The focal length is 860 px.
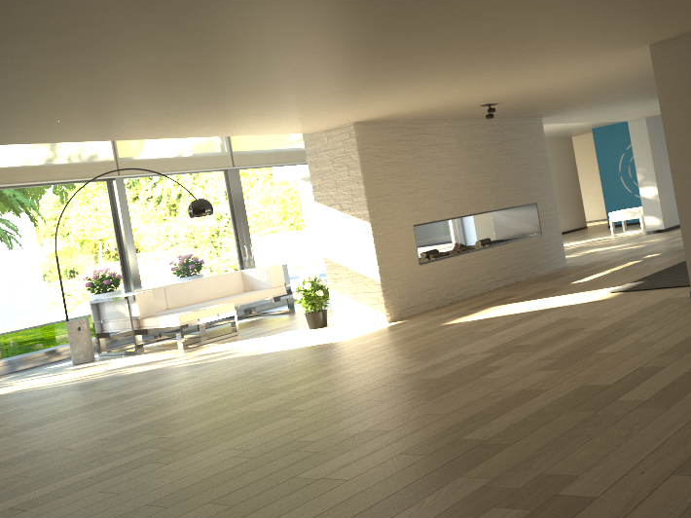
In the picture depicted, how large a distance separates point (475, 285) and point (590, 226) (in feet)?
40.6

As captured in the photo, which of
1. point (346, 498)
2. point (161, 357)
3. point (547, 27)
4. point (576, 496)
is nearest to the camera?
point (576, 496)

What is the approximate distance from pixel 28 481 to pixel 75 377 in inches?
165

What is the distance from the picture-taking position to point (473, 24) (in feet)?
15.3

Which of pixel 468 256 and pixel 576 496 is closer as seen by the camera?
pixel 576 496

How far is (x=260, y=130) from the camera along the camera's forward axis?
774 cm

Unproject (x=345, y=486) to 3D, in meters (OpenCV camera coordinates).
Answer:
(0.00, 0.86, 3.33)

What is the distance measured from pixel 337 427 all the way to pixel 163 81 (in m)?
2.16

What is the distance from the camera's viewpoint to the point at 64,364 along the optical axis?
390 inches

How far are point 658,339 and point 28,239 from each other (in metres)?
7.59

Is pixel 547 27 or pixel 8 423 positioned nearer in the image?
pixel 547 27

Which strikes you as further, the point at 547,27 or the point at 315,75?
the point at 315,75

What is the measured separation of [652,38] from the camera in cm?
608

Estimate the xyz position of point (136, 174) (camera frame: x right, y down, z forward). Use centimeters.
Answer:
(-265, -108, 1117)

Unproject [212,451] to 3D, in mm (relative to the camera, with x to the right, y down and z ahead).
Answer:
(-645, 937, 4330)

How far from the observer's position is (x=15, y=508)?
3.95 meters

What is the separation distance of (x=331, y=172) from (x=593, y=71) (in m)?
2.69

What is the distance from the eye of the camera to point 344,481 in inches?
134

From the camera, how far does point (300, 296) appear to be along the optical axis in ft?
29.0

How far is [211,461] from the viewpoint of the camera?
413 centimetres

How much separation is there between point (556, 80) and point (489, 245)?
9.92 ft

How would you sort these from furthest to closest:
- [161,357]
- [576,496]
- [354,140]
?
[161,357] → [354,140] → [576,496]

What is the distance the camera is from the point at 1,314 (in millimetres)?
9917
